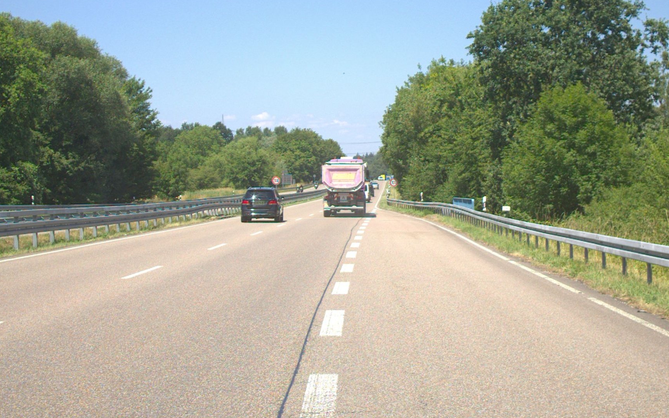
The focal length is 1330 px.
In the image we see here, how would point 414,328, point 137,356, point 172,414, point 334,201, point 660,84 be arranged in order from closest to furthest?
point 172,414
point 137,356
point 414,328
point 660,84
point 334,201

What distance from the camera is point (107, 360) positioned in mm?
11983

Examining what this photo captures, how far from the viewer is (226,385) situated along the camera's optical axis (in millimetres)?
10440

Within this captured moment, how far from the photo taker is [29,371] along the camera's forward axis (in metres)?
11.2

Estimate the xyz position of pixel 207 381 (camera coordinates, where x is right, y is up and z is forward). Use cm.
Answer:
(-103, -138, 1071)

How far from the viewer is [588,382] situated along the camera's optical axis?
1082 centimetres

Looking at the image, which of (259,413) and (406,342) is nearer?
(259,413)

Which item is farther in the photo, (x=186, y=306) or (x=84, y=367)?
(x=186, y=306)

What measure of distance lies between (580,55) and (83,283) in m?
38.4

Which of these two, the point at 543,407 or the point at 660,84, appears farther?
the point at 660,84

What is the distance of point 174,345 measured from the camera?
43.0 ft

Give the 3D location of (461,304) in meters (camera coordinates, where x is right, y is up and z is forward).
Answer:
(1.74, -1.30, 18.26)

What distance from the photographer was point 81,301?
18.2 m

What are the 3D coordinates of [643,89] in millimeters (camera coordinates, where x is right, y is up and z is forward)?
(12822, 4936, 55303)

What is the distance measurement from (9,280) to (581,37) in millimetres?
38229

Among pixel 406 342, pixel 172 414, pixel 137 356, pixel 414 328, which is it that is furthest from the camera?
pixel 414 328

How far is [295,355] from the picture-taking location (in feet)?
40.7

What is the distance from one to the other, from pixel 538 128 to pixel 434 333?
126ft

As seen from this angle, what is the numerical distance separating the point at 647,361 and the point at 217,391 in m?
4.34

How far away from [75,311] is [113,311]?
48cm

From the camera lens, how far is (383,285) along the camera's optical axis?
71.9 ft

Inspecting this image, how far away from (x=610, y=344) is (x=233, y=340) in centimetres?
383

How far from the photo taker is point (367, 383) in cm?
1072
